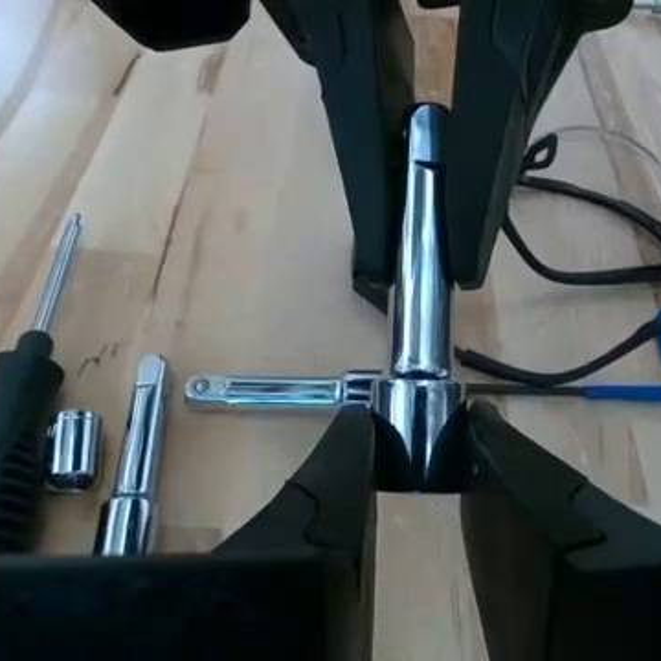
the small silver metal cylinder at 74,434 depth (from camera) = 17.4 cm
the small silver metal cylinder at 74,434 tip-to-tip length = 2.4 cm
